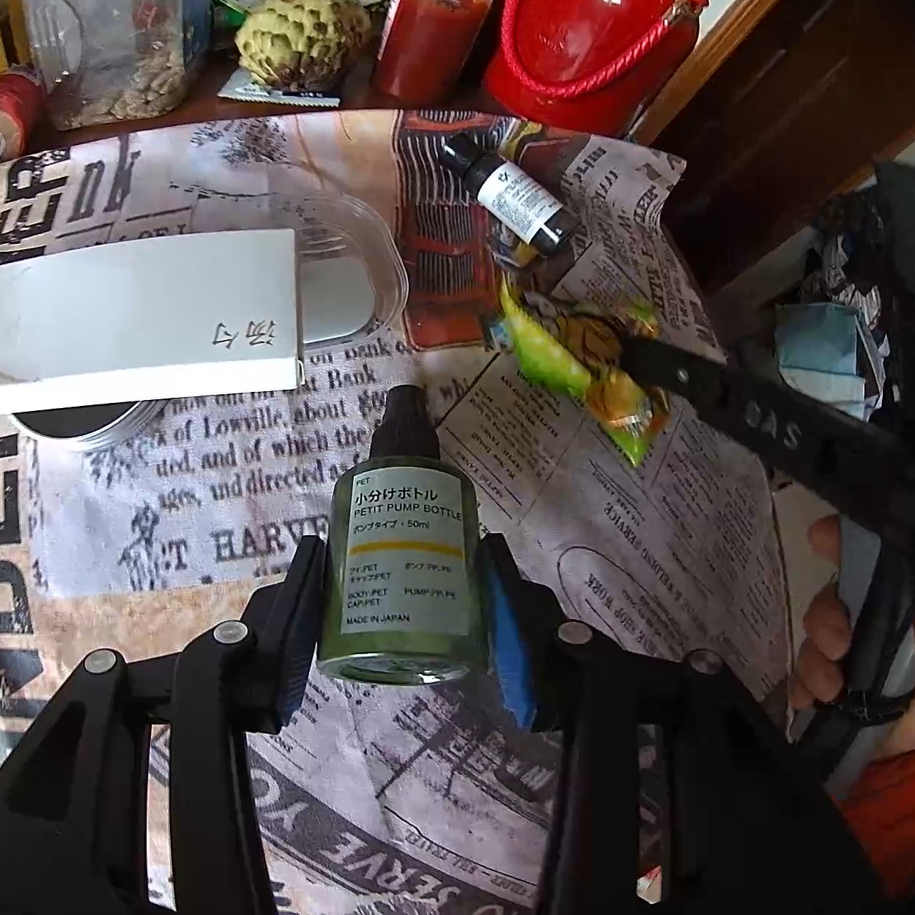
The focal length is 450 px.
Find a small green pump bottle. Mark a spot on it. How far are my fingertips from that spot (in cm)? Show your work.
Where the fingertips would meet: pixel (403, 551), depth ≈ 13.1 cm
Small green pump bottle: pixel (404, 619), depth ≈ 8.6 cm
Forward = object depth − fingertip depth = 8.6 − 13.1 = -4.5 cm
Right of the fingertips ≈ 0.0 cm
Down from the fingertips ≈ 0.3 cm
Distance = √(forward² + right² + down²) = √((-4.5)² + 0.0² + 0.3²) = 4.5 cm
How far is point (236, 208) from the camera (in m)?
0.167
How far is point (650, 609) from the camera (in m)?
0.163
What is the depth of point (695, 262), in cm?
126.9
